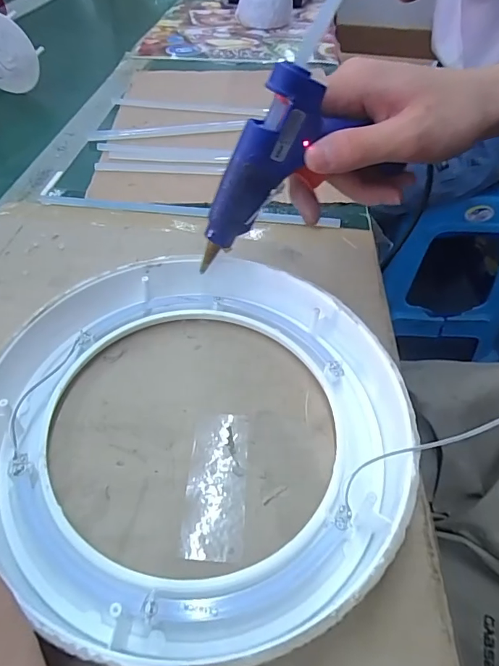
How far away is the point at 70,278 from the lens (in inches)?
13.09

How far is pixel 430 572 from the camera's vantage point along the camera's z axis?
0.221 meters

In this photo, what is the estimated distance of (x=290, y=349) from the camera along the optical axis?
292 millimetres

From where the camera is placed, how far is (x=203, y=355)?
0.951ft

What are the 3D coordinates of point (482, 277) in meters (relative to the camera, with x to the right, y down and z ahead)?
(0.701, -0.177, 1.416)

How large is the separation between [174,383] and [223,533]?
0.089 m

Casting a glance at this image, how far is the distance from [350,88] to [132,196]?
23.1 cm

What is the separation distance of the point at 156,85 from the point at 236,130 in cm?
23.7

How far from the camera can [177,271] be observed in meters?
0.298

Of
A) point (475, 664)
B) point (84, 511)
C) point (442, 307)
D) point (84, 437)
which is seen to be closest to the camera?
point (84, 511)

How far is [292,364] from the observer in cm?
28.9

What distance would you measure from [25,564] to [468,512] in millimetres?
290

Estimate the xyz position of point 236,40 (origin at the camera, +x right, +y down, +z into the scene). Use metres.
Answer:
(-0.025, -0.523, 0.758)

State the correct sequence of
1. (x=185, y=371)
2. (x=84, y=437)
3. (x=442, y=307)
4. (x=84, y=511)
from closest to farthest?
(x=84, y=511), (x=84, y=437), (x=185, y=371), (x=442, y=307)

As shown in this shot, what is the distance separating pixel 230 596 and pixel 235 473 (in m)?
0.057

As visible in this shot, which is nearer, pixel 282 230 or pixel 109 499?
pixel 109 499

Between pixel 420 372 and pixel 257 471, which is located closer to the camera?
pixel 257 471

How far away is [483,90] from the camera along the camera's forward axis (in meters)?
0.248

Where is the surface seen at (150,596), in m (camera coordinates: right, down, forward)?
(-0.041, 0.105, 0.191)

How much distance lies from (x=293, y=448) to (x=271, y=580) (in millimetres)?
68

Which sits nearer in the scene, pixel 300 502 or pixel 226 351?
pixel 300 502

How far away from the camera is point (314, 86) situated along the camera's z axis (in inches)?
8.99

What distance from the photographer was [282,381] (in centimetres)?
28.2
